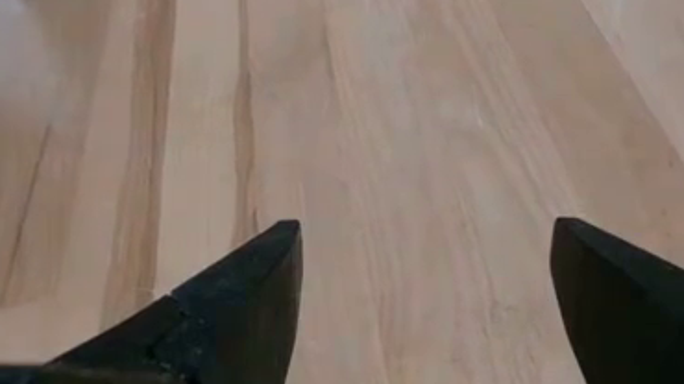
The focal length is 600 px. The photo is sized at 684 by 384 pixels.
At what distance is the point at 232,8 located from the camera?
36.8 centimetres

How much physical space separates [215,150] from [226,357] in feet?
0.800

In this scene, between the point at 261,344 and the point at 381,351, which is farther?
the point at 381,351

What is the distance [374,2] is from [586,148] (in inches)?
6.06

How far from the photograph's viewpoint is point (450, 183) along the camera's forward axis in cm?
26.5

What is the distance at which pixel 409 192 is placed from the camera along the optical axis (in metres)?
0.267

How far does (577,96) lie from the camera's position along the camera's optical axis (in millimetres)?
278

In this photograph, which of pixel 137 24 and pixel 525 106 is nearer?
pixel 525 106

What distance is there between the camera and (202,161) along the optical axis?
0.302 metres

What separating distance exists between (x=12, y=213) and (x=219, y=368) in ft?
0.939

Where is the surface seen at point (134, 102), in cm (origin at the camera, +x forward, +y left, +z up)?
(33.7, 11.6, 5.0)

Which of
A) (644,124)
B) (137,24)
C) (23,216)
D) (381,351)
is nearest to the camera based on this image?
(381,351)

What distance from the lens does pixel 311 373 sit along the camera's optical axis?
23.2 cm

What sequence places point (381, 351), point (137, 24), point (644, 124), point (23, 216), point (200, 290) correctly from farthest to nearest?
point (137, 24)
point (23, 216)
point (644, 124)
point (381, 351)
point (200, 290)

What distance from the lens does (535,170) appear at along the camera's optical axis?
0.260m

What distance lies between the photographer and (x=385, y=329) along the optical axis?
23.5cm

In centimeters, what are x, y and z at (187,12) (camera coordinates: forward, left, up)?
(37.5, 9.8, 11.4)

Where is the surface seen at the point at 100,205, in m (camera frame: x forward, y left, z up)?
(0.299, 0.118, -0.006)

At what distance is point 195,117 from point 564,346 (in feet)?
0.695

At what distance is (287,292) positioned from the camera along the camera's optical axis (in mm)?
94

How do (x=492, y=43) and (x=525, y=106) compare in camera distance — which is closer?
(x=525, y=106)

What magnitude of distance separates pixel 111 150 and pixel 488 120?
195 mm

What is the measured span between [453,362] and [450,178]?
8.2 centimetres
